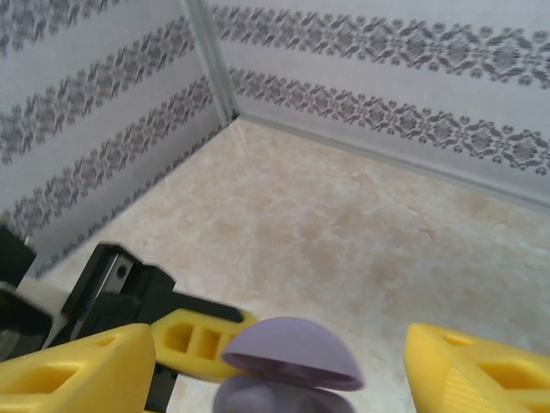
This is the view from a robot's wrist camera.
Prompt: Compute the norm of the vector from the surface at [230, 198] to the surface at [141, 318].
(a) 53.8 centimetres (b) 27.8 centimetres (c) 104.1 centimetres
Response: (a)

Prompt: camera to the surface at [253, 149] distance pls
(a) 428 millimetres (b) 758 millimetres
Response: (b)

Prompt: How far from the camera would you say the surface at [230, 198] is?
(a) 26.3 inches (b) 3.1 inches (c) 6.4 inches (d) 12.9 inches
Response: (a)

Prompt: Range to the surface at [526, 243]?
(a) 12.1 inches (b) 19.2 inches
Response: (b)

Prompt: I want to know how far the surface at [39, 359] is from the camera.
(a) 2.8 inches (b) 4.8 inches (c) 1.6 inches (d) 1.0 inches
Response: (a)

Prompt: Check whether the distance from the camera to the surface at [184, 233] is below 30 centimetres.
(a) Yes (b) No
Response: (b)

